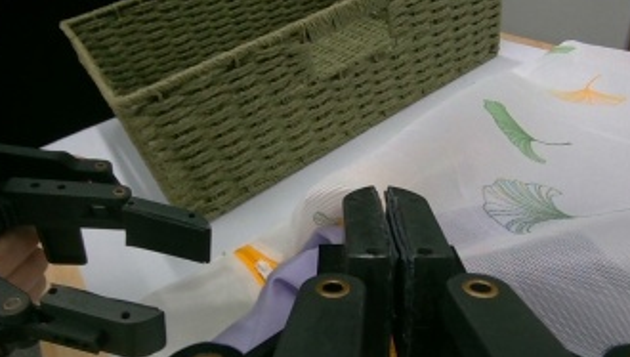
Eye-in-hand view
camera-to-pixel column 224, row 312 distance (cm) = 27
pixel column 566, row 121 depth (cm) = 33
viewer distance to pixel column 405, row 18 (cm) = 36
real distance pixel column 224, row 312 to pixel column 136, row 142 (cm) = 13
depth at pixel column 577, row 197 (cm) = 27
pixel column 298, row 96 distance to camera (cm) = 33
